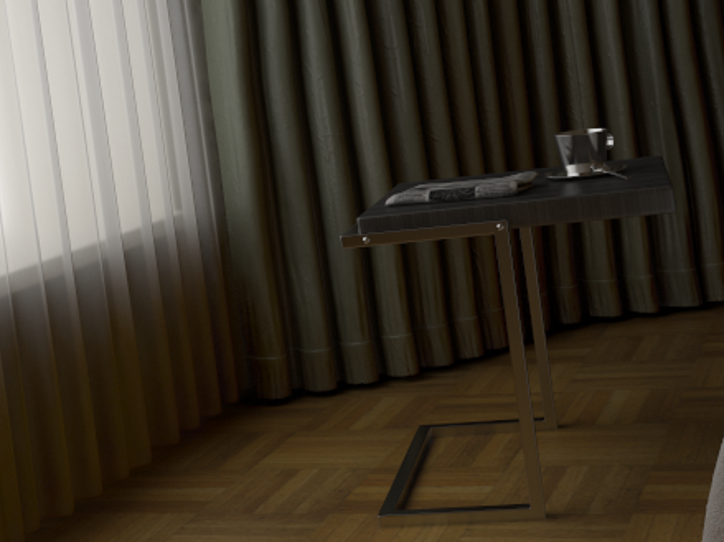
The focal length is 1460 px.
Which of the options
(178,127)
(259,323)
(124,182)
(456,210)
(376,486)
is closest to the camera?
(456,210)

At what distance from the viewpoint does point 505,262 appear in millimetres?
2421

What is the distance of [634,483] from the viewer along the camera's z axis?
103 inches

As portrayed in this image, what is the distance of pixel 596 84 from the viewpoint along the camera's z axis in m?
3.86

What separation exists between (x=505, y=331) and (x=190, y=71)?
104 centimetres

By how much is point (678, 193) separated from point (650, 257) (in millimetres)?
182

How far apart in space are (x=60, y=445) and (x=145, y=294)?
1.52 ft

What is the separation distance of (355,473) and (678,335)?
1.16 metres

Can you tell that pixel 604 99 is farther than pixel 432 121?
Yes

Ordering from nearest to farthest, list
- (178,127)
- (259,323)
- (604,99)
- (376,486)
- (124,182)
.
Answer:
1. (376,486)
2. (124,182)
3. (178,127)
4. (259,323)
5. (604,99)

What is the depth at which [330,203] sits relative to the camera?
343 cm

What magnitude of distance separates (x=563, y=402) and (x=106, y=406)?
98cm

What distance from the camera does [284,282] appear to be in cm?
349

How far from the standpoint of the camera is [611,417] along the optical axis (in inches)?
119

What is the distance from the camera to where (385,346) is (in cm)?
351

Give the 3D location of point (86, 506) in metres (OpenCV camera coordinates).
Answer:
(-0.53, 0.45, 2.84)

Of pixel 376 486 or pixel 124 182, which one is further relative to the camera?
pixel 124 182

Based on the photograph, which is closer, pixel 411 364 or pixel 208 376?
pixel 208 376

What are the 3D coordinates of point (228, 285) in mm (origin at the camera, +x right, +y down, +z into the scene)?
(-313, 34, 3429)

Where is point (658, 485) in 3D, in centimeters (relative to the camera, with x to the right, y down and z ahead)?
(50, 36, 259)

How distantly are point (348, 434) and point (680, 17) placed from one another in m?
1.49

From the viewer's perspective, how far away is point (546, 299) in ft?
12.5

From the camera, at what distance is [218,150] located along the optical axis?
11.1ft
